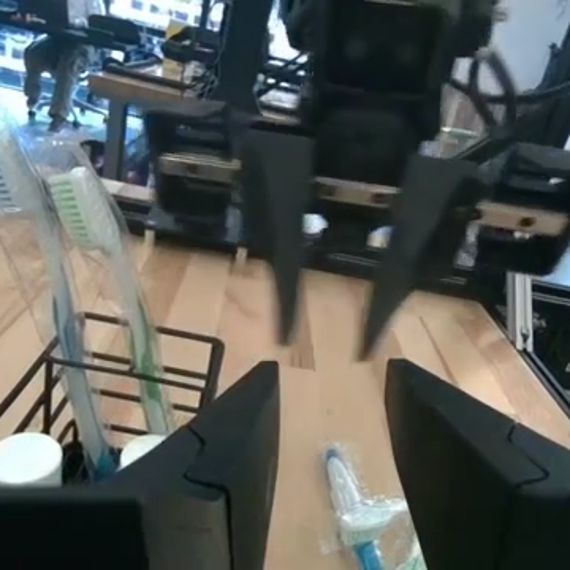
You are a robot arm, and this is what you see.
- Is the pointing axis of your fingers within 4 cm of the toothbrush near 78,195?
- no
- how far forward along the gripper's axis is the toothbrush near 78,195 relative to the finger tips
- about 7.5 cm
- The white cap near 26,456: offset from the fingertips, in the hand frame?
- left: 9.5 cm, down: 5.0 cm, forward: 3.8 cm
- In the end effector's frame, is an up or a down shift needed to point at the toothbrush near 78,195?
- up
